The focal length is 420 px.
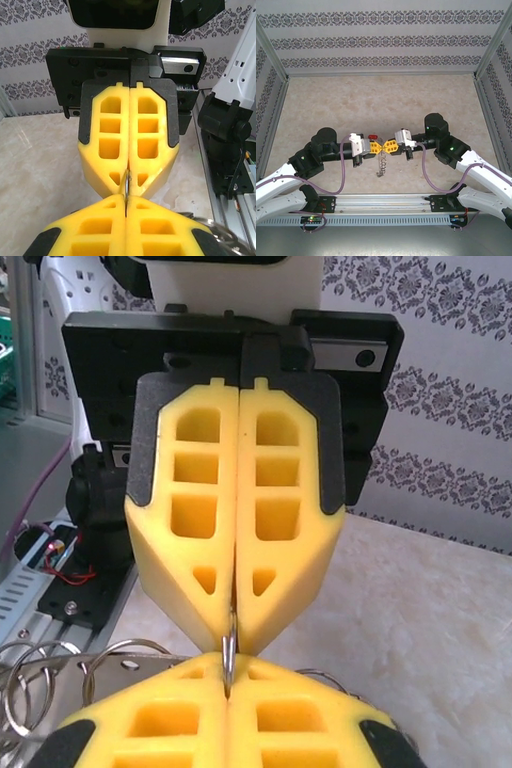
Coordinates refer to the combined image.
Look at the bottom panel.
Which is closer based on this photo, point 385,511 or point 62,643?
point 62,643

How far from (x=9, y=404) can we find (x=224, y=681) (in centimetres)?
78.9

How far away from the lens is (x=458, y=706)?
45.6cm

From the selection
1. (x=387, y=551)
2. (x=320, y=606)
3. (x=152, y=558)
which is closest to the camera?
(x=152, y=558)

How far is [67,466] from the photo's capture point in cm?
61.4

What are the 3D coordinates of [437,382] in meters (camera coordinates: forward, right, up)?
(0.665, 0.279, 0.200)

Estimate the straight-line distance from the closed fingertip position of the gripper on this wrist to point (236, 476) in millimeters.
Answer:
45

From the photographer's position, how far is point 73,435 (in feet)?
1.34

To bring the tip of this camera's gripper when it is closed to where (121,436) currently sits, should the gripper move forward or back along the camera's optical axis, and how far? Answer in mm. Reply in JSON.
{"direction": "forward", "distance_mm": 52}

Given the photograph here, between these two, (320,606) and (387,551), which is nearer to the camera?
(320,606)

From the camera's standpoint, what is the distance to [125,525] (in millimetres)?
419

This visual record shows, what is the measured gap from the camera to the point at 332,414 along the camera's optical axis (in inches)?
4.34

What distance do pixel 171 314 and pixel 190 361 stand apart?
18mm

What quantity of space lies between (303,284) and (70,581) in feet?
1.33

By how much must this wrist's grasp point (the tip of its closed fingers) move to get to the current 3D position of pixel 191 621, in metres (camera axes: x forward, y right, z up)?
(0.000, -0.009, 0.012)

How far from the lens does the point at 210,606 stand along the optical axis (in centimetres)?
8.7

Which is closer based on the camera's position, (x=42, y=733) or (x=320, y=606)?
(x=42, y=733)

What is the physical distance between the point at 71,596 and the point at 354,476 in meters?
0.36

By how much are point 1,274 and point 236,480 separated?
120.0 cm

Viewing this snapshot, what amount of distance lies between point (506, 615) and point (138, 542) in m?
0.65

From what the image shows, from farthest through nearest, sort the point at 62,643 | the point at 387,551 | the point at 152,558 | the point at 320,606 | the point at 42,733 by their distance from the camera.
the point at 387,551 → the point at 320,606 → the point at 62,643 → the point at 42,733 → the point at 152,558

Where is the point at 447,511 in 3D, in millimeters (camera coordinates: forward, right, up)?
(789, 349, 1)

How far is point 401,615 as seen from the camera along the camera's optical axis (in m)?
0.55

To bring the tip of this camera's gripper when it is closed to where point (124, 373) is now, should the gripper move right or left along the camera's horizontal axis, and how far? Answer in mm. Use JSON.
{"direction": "left", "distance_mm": 34}

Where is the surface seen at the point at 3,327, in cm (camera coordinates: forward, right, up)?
(75.7, -47.6, 34.9)

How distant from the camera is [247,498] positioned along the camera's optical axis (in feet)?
0.32

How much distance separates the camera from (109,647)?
384 mm
